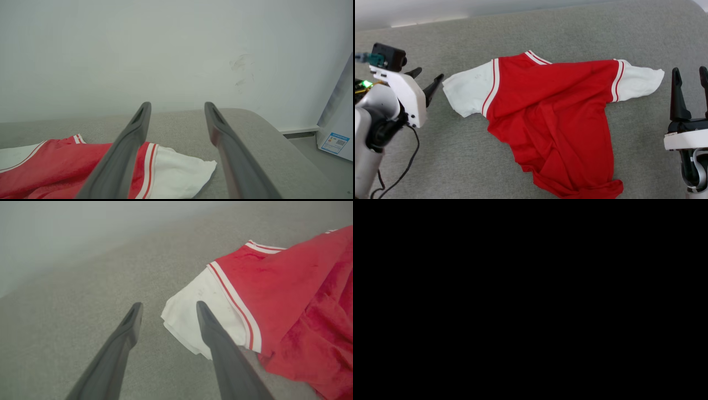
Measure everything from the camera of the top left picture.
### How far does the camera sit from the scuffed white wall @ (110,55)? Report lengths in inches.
20.4 in.

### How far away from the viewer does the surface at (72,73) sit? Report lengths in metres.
0.539 m.

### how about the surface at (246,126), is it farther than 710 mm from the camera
Nope.

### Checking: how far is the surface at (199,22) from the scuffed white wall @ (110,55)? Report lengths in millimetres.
363 mm.

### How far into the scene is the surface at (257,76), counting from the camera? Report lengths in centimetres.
59.1 cm.

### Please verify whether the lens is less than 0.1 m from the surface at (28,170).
Nope.

